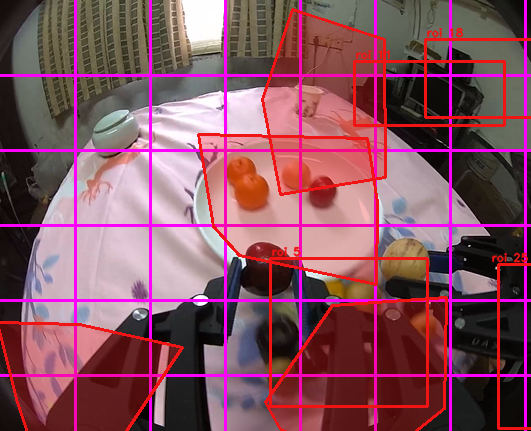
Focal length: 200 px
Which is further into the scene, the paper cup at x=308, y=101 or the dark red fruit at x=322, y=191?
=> paper cup
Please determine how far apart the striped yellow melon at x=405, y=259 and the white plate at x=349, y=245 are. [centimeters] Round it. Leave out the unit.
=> 12
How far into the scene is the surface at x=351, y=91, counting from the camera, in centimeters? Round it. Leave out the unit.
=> 118
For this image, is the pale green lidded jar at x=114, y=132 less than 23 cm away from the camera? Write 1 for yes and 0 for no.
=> 0
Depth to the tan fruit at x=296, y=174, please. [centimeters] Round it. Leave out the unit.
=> 29
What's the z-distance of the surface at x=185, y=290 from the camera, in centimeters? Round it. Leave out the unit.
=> 20
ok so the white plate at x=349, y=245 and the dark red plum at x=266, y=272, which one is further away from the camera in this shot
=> white plate
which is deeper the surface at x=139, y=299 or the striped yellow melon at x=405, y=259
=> surface at x=139, y=299
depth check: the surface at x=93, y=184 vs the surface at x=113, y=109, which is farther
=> surface at x=113, y=109
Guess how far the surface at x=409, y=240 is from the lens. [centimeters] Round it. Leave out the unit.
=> 13
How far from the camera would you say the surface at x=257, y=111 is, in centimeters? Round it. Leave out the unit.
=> 52
